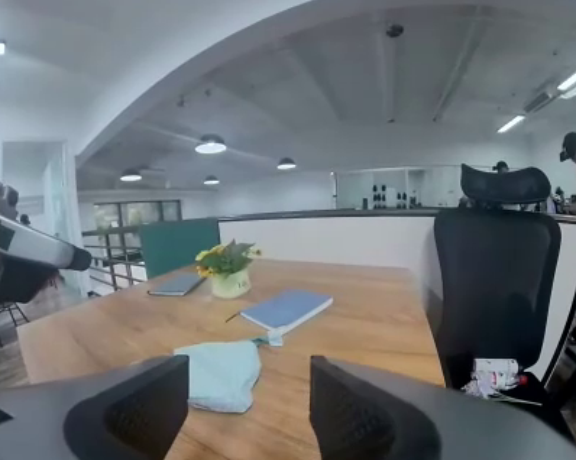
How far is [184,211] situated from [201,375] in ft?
17.55

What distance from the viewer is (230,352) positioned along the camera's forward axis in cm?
30.9

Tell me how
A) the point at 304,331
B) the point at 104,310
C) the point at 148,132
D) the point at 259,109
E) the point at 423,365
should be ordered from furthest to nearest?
the point at 259,109, the point at 148,132, the point at 104,310, the point at 304,331, the point at 423,365

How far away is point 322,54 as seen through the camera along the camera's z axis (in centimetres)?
304.1

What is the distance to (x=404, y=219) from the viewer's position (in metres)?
0.83

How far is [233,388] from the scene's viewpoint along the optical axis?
23.1 centimetres

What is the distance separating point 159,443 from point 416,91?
5.45 meters

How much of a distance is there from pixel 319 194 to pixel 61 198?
5.49 m

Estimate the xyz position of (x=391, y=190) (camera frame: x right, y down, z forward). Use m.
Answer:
(2.714, -1.052, 5.600)

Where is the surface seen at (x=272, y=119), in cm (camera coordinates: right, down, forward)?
(-28.0, -247.6, 464.5)

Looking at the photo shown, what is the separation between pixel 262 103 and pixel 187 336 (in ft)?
15.06

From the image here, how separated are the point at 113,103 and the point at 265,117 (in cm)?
326.2

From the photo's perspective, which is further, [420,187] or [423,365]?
[420,187]

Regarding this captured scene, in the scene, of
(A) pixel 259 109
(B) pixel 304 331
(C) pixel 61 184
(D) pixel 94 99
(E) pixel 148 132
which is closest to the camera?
(B) pixel 304 331

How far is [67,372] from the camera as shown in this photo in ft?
0.75

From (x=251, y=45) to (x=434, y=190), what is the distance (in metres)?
5.59

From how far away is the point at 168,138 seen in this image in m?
3.89

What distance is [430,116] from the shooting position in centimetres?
475.6

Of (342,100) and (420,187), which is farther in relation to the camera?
(420,187)

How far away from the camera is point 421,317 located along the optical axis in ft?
1.53

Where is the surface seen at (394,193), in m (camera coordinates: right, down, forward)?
(2.786, -0.977, 5.584)

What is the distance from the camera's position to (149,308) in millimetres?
532

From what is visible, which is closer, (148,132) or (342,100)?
(148,132)
